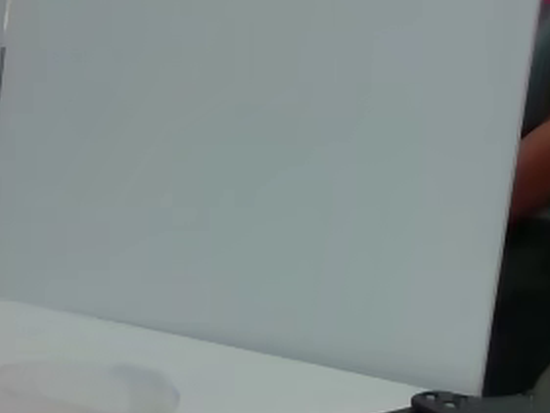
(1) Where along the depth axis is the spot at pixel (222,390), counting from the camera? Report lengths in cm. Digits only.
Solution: 73.9
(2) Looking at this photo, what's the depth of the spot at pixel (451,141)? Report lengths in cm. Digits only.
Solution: 80.9
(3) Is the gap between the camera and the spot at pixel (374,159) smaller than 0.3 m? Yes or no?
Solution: No.
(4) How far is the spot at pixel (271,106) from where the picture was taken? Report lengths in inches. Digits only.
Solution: 33.2
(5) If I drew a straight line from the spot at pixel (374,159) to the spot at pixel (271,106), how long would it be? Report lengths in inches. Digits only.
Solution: 3.3
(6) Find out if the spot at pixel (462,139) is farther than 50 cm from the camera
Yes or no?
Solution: Yes.
